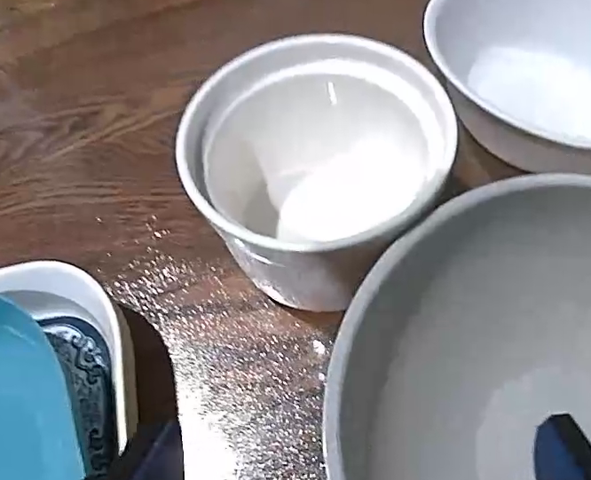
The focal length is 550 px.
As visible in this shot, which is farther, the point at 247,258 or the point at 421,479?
the point at 247,258

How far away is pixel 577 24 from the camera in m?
0.223

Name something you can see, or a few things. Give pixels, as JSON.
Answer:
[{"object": "big white bowl", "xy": [558, 401]}]

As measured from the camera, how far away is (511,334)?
164 mm

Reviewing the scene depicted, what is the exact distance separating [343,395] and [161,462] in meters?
0.046

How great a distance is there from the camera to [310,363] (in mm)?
186

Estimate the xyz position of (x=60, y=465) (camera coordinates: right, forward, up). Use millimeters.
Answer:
(-83, 164, -75)

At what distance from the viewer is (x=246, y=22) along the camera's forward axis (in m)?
0.290

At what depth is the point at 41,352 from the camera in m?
0.163

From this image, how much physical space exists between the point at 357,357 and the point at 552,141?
102 mm

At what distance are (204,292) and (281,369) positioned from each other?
0.143 feet

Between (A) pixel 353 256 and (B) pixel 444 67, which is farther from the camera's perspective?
(B) pixel 444 67

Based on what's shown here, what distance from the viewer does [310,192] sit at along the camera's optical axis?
8.38 inches

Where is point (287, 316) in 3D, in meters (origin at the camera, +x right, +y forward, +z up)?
(-0.003, 0.196, -0.028)

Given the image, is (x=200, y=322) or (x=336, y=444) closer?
(x=336, y=444)

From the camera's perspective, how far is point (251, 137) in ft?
0.636

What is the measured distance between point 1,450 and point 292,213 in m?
0.145

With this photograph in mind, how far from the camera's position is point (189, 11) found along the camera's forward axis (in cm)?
30.3
